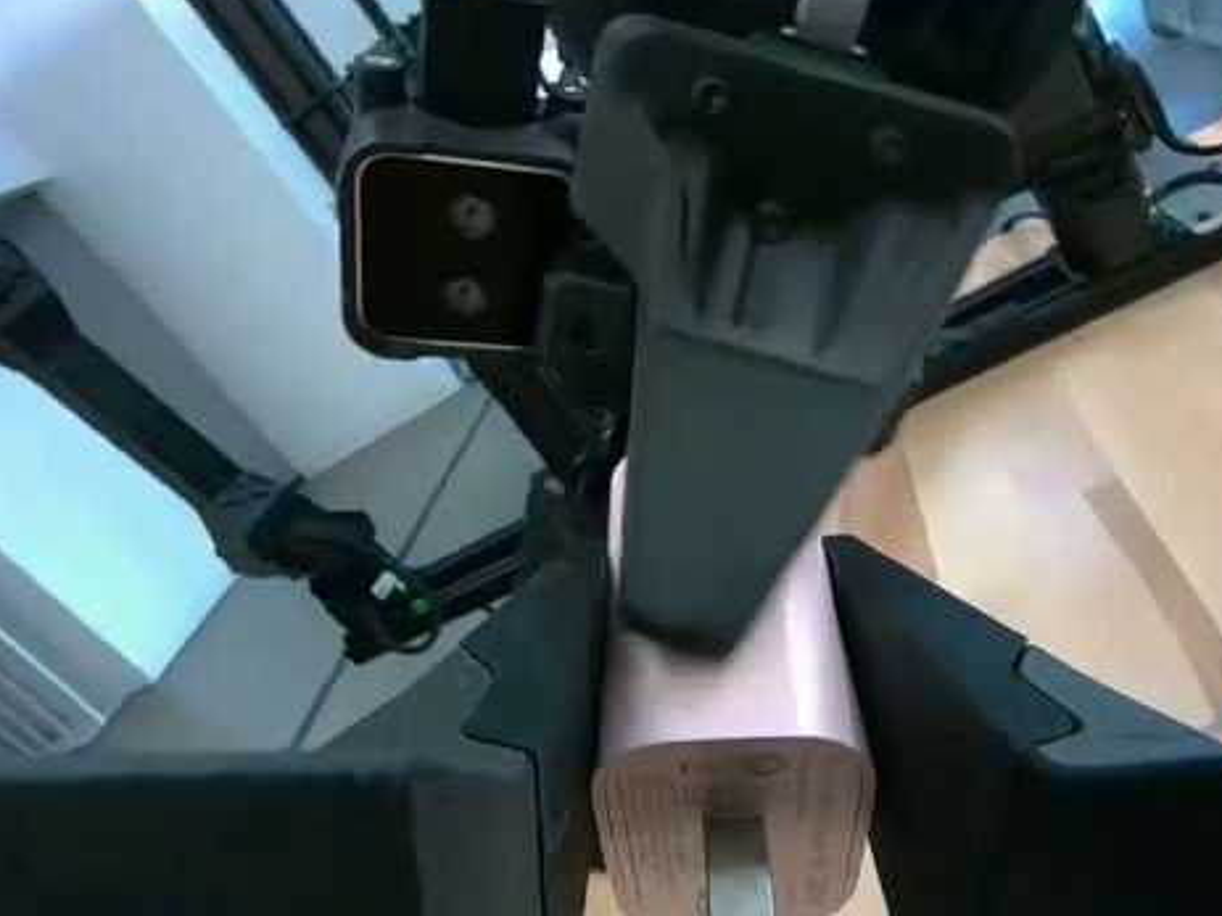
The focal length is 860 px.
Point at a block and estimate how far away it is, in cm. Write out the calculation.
Position in the image: (724, 732)
Endpoints: (596, 774), (858, 714)
Size in pixels = sqrt((858 - 596)**2 + (774 - 714)**2) = 269 px
True size ~ 2.5 cm
Distance from the camera = focal length * true size / size in pixels = 860 * 2.5 / 269 = 8.0 cm
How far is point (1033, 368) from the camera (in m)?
0.51
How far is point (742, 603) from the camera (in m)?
0.09
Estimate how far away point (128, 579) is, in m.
3.79
